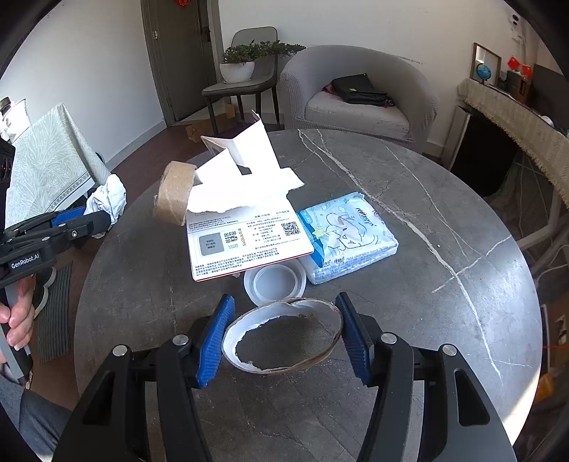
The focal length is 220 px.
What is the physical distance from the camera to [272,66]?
108.4cm

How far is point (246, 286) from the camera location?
0.452 ft

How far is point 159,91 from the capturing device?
5.140 feet

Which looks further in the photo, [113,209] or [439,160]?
[439,160]

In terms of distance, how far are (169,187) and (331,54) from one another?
1.372m

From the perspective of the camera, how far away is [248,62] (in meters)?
0.959

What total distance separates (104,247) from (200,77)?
2.680m

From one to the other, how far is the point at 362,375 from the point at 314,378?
52 millimetres

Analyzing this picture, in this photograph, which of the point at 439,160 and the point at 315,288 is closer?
the point at 315,288

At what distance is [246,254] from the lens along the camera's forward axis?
126 millimetres

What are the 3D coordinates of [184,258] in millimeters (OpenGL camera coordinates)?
(-80, -15, -164)

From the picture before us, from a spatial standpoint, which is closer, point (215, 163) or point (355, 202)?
point (215, 163)

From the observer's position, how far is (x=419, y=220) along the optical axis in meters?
0.179

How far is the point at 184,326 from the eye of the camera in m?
0.129

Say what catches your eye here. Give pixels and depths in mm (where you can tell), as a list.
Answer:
- torn white package [249,234]: 134 mm
- white plastic lid [275,282]: 144 mm
- tissue pack [348,234]: 147 mm
- torn paper ring [284,337]
- cardboard tape core [176,192]: 100 mm

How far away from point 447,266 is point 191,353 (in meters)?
0.191

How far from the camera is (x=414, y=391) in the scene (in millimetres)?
92

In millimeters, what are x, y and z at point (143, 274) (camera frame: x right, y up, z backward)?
(-118, -29, -155)
